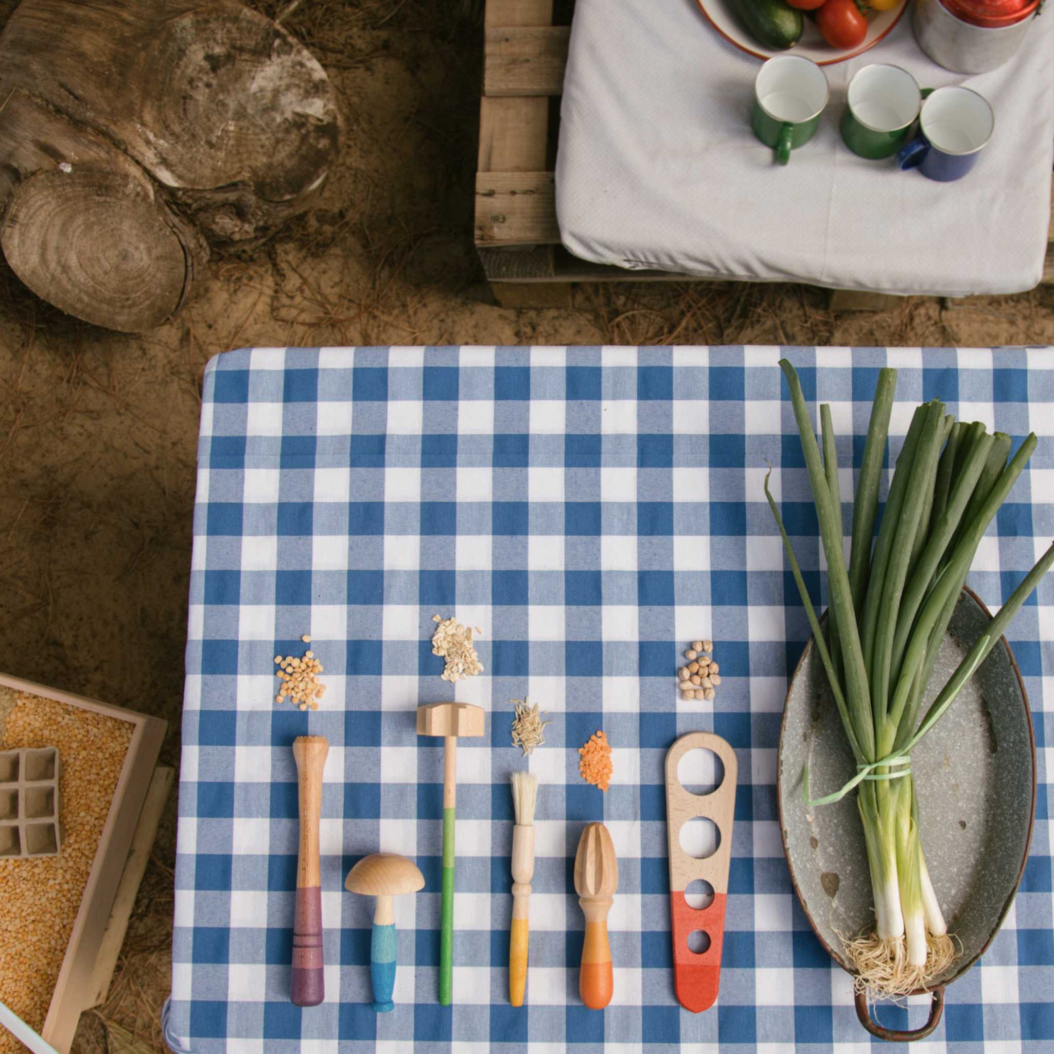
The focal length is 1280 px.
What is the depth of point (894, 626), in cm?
91.9
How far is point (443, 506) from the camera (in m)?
1.014
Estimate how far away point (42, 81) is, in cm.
127.9
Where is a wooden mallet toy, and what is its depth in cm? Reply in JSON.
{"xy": [449, 733], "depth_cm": 95.1}
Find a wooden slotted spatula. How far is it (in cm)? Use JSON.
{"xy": [691, 868], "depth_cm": 95.8}
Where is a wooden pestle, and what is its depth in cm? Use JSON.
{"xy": [308, 875], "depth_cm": 95.0}
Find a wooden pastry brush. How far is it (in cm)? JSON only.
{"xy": [522, 882], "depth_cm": 95.5}
